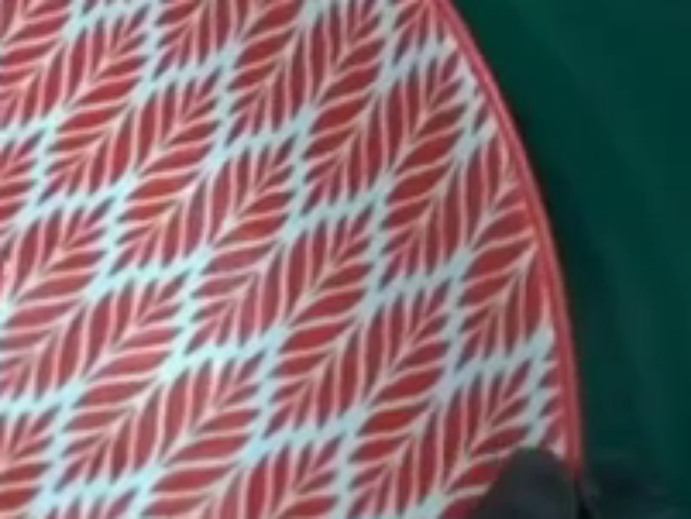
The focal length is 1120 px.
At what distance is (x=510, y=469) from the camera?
0.097 m

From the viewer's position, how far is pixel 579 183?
0.136m

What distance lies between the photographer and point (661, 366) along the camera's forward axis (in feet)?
0.417

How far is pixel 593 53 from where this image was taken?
0.135 metres

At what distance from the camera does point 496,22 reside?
0.143m

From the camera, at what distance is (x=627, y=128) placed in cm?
13.2

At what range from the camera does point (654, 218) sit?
0.129 metres

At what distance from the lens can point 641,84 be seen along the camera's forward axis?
131 millimetres
